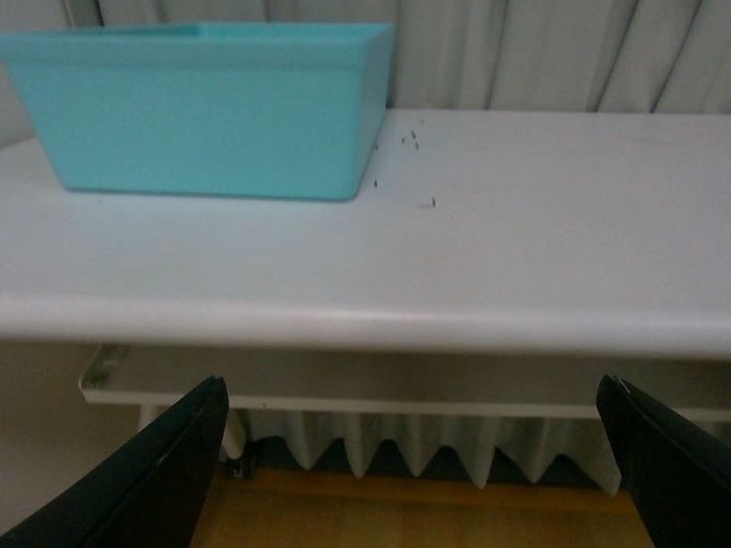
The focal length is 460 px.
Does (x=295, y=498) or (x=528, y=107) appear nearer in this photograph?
(x=528, y=107)

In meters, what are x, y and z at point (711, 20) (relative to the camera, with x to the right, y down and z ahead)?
(0.377, -0.276, 0.507)

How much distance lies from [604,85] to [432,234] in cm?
42.4

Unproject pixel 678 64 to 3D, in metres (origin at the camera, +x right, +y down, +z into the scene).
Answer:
(0.358, -0.240, 0.530)

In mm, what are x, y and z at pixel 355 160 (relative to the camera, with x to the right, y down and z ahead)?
(-8, -86, 352)

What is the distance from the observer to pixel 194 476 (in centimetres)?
8.4

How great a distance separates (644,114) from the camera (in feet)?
2.047

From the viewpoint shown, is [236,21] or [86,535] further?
[236,21]

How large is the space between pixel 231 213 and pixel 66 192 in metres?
0.152

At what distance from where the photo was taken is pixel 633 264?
29.9 cm

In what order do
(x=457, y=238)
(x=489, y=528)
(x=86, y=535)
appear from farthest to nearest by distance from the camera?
(x=489, y=528) > (x=457, y=238) > (x=86, y=535)

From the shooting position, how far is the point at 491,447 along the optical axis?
0.850 m

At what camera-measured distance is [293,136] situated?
33.8 centimetres

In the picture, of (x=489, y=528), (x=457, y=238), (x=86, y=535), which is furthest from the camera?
(x=489, y=528)

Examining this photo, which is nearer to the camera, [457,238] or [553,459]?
[457,238]

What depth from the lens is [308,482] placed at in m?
0.887

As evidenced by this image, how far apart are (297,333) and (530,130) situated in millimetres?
461

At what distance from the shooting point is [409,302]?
0.257 metres

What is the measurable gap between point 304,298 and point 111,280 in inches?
4.61

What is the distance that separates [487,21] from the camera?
52.1 cm

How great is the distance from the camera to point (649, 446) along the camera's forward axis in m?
0.083

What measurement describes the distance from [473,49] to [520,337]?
41.8 centimetres

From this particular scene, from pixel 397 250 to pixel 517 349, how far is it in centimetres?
10.0
